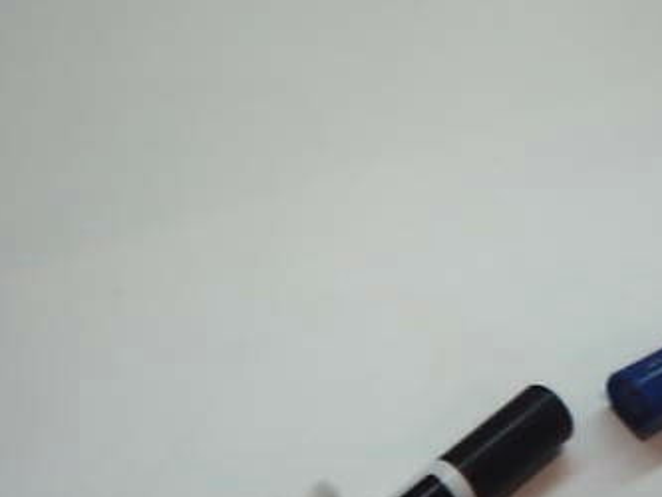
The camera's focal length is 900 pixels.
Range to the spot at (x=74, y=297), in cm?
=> Estimated at 25.4 cm.
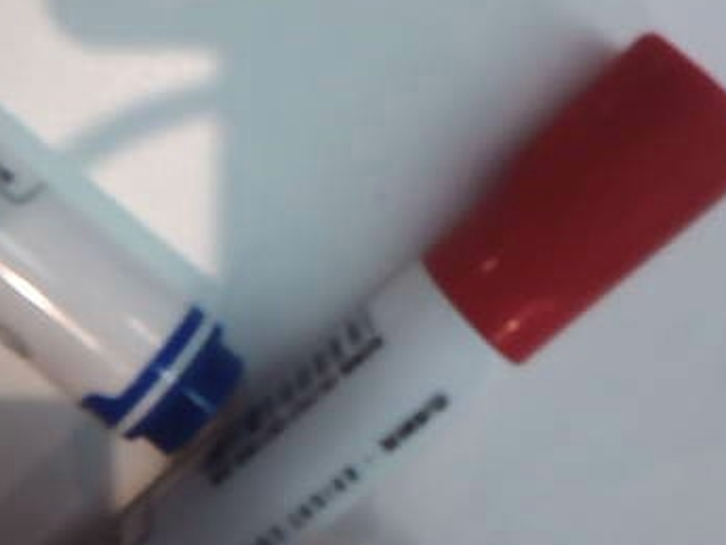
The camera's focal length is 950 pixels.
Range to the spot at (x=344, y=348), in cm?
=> Estimated at 9.9 cm.
